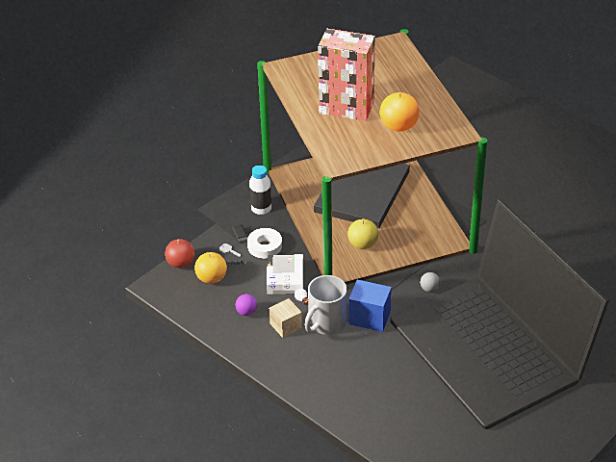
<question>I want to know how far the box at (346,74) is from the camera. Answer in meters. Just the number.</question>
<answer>2.53</answer>
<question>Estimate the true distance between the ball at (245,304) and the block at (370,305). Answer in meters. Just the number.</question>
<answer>0.25</answer>
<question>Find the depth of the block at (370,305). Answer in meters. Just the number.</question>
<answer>2.54</answer>
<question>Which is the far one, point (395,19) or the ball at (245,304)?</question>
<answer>point (395,19)</answer>
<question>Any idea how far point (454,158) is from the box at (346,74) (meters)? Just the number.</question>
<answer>0.52</answer>
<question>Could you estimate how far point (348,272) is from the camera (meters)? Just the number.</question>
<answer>2.69</answer>
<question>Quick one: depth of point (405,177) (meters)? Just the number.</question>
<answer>2.89</answer>
